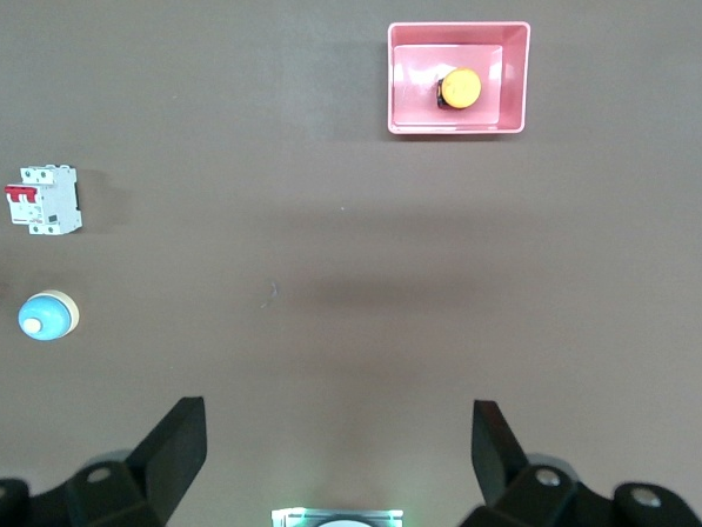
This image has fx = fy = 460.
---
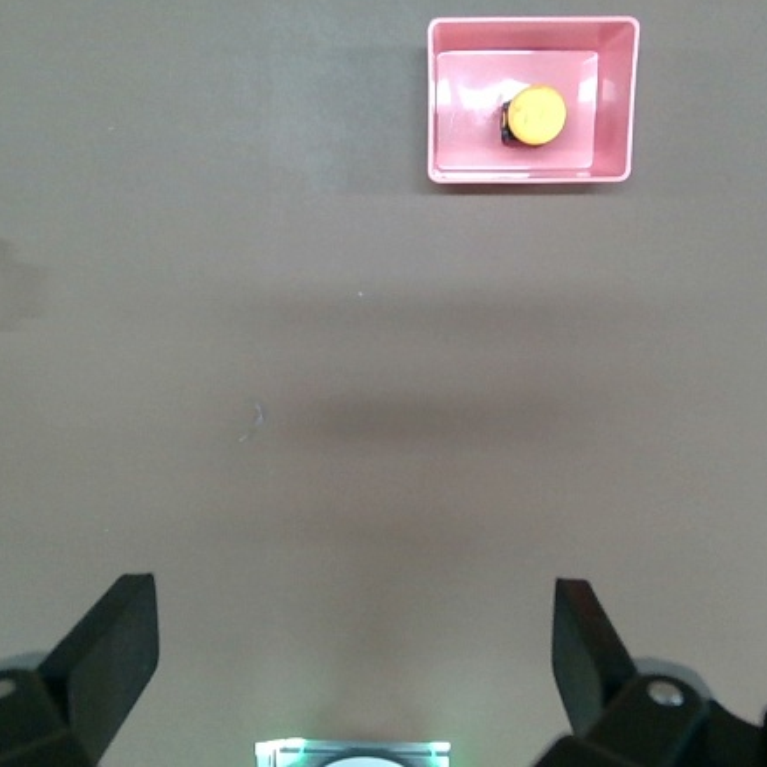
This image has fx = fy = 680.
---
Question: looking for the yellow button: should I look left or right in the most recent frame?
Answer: Right.

